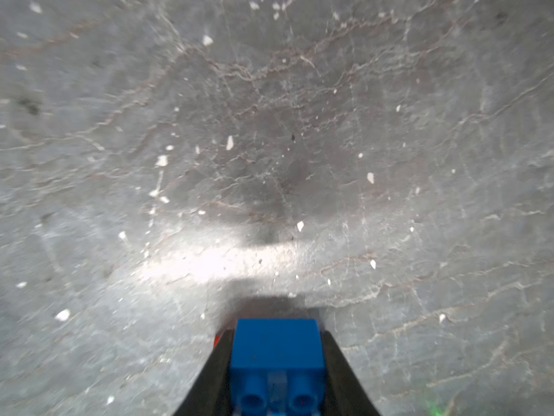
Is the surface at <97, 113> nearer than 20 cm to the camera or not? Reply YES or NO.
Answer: YES
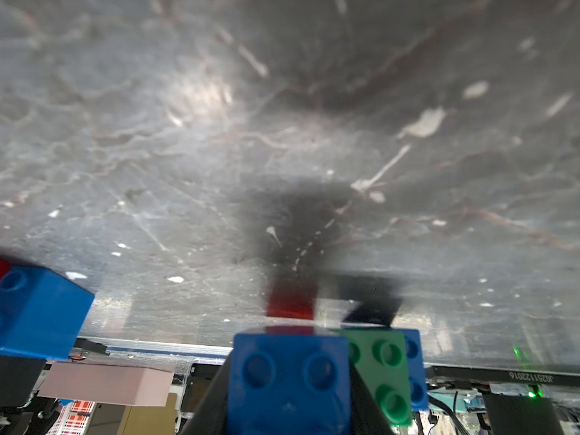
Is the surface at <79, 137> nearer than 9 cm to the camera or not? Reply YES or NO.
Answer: YES
